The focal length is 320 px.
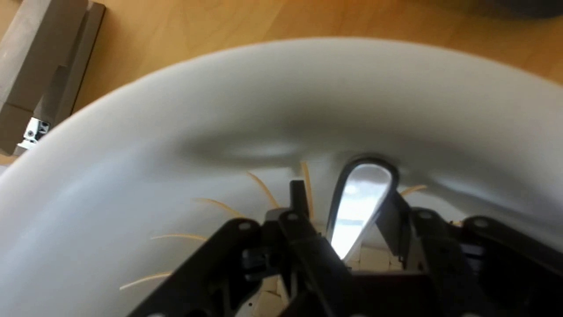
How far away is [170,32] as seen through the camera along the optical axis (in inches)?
10.46

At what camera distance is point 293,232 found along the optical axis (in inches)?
4.42

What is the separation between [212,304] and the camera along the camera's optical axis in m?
0.085

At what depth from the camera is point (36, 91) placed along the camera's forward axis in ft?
0.768

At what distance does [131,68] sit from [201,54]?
0.060m

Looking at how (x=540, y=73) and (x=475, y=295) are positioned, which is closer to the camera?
(x=475, y=295)

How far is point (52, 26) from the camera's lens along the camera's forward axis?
239mm

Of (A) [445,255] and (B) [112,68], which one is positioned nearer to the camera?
(A) [445,255]

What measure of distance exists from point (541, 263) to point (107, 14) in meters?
0.326

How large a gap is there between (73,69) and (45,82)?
0.024 m

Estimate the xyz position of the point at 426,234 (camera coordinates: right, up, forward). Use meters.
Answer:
(0.049, -0.025, 0.110)

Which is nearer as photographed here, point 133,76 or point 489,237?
point 489,237

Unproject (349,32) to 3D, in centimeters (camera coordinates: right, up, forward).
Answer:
(5.0, 9.9, 24.8)

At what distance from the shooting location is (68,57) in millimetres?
252

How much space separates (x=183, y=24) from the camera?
265 millimetres

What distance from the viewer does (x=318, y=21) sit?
0.826 ft

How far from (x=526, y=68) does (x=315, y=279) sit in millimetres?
241

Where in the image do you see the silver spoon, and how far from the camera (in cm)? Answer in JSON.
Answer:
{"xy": [363, 196], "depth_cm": 15.0}

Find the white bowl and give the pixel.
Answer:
[110, 154]
